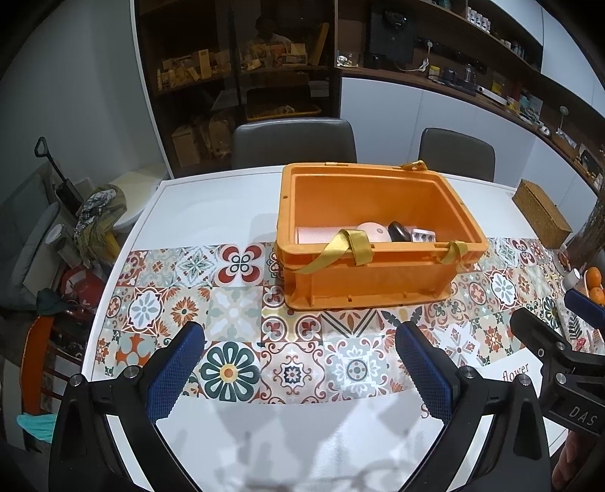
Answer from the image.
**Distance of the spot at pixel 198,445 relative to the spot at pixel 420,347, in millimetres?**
Estimated: 326 mm.

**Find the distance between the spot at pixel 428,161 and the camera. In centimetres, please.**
It's roughly 62.4 cm from the lens.

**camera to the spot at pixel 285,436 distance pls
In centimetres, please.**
It's 24.0 cm away.

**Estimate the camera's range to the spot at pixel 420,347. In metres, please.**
About 0.085 m.

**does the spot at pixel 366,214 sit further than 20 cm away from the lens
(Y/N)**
Y.

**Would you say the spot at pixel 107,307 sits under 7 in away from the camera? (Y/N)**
N.

